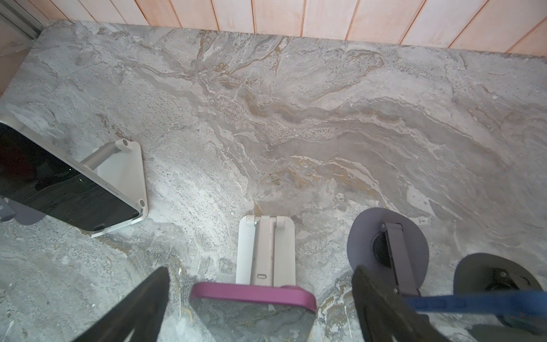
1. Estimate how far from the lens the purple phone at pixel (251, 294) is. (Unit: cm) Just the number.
10.0
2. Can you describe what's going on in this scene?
Several stands, some white and some greyish, sit on a grey marble-patterned surface with pale wooden panelling along the far edge. Phone-like slabs rest on some of them, including a dark-screened one at the left, one with a purple edge near the bottom centre and one with a blue edge at the right. Blurry dark gripper fingers appear at the bottom of the view.
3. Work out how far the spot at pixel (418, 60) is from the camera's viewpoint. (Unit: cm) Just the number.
27.5
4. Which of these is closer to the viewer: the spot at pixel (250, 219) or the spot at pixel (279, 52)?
spot at pixel (250, 219)
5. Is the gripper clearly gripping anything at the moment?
No, nothing clearly gripped
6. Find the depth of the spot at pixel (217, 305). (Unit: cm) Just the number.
10.4
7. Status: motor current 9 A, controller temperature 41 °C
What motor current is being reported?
9 A
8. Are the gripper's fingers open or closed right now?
Open
